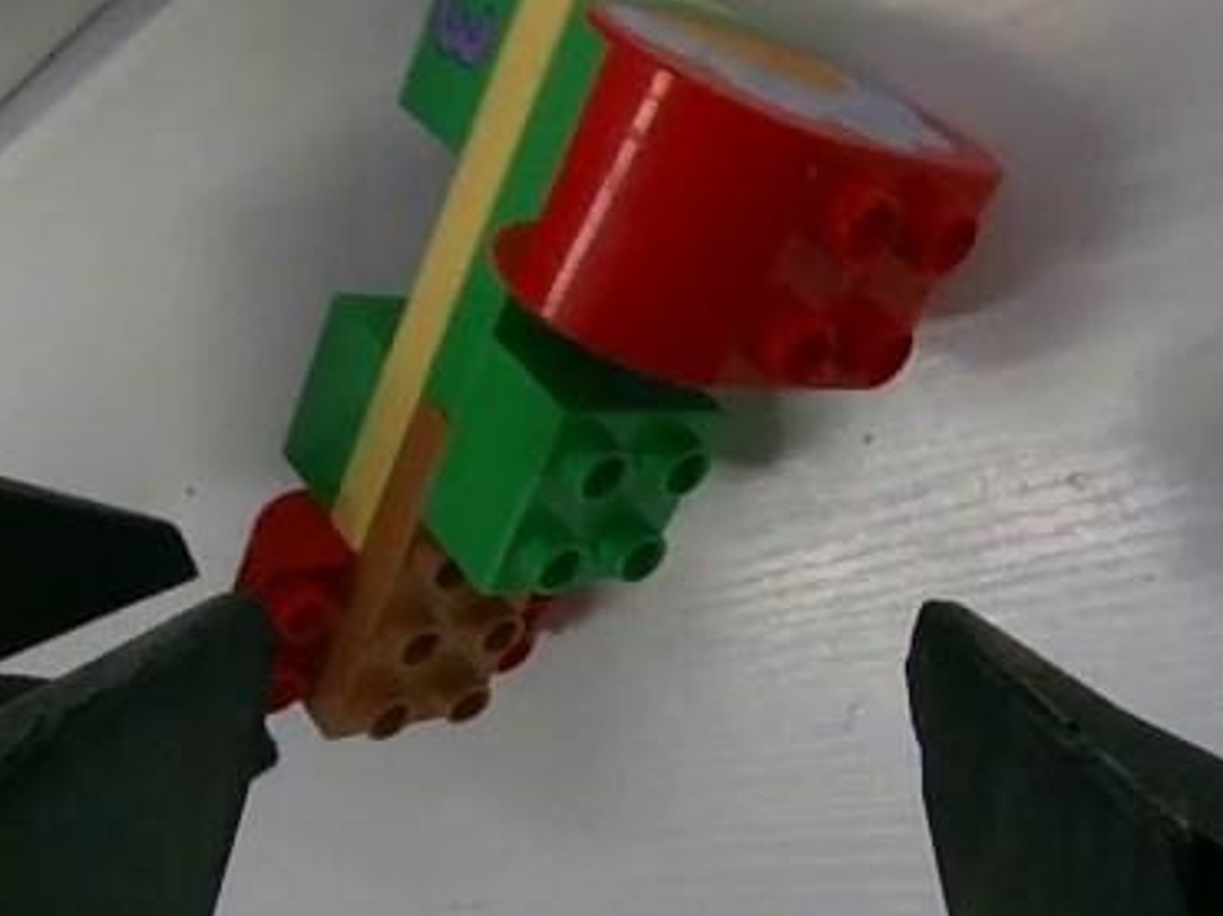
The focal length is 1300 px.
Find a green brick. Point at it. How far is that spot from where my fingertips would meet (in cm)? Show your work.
Where the fingertips would meet: at (586, 631), depth ≈ 14.9 cm
Green brick: at (358, 329), depth ≈ 20.4 cm
Ahead = object depth - fingertip depth = 20.4 - 14.9 = 5.5 cm
Right of the fingertips ≈ -3.8 cm
Down from the fingertips ≈ -4.1 cm
Total distance = sqrt(ahead^2 + right^2 + down^2) = sqrt(5.5^2 + (-3.8)^2 + (-4.1)^2) = 7.8 cm
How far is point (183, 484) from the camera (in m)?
0.301
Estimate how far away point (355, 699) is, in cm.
21.4
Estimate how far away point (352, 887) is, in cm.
31.0
